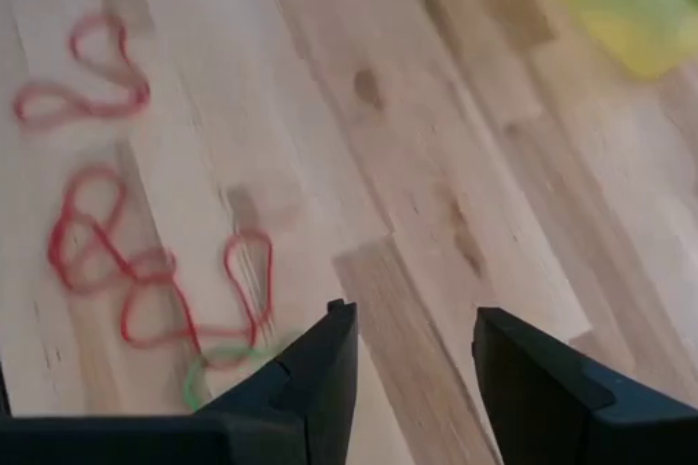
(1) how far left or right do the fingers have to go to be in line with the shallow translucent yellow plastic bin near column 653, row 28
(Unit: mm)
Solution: 199 mm right.
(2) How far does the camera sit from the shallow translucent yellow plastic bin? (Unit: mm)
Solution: Approximately 340 mm.
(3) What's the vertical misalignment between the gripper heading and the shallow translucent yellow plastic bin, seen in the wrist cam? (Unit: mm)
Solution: 90 mm up.
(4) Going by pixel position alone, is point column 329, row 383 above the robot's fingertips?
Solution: No.
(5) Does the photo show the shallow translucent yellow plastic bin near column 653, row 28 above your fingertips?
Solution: Yes.
